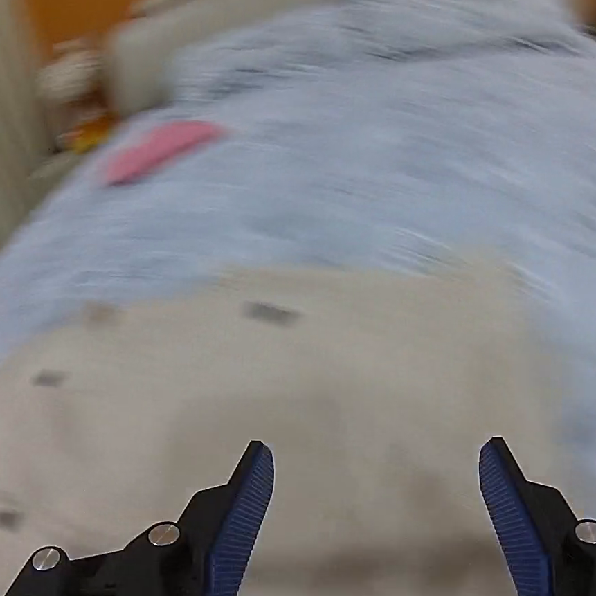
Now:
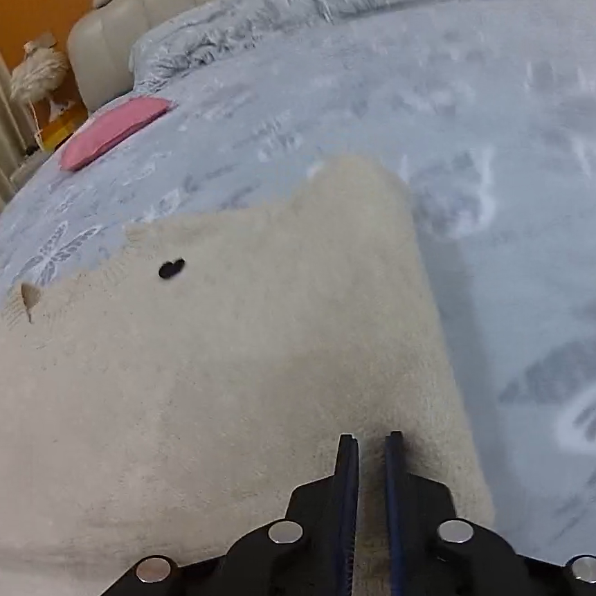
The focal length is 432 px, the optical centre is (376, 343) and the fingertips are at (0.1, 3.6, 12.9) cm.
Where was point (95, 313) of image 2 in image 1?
[190, 347]
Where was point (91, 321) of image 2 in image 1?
[186, 354]
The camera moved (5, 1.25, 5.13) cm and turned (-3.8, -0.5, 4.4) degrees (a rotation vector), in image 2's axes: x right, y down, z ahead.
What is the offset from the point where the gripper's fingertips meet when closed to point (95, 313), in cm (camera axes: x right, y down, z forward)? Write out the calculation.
In image 1: (190, 347)
Lens distortion: too large to triangulate
Depth ≈ 24.5 cm
Right of the camera ≈ -18.9 cm
Down from the camera ≈ -2.1 cm
Offset = (right, down, depth) − fingertips = (-18.9, -2.1, 24.5) − (0.1, 3.6, 12.9) = (-19.0, -5.7, 11.6) cm
Between the fingers? no
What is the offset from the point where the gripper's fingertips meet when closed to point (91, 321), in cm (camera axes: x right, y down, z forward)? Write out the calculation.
In image 1: (186, 354)
Lens distortion: too large to triangulate
Depth ≈ 24.0 cm
Right of the camera ≈ -18.9 cm
Down from the camera ≈ -1.5 cm
Offset = (right, down, depth) − fingertips = (-18.9, -1.5, 24.0) − (0.1, 3.6, 12.9) = (-19.0, -5.1, 11.1) cm
Between the fingers? no
